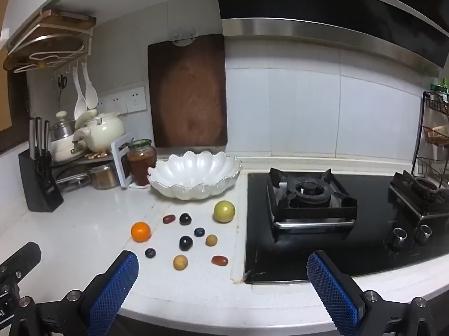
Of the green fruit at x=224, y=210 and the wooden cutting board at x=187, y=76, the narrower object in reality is the green fruit.
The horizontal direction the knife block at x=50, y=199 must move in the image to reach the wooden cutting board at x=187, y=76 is right.
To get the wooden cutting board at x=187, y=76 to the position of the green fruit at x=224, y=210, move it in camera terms 12 cm right, 42 cm down and 15 cm back.
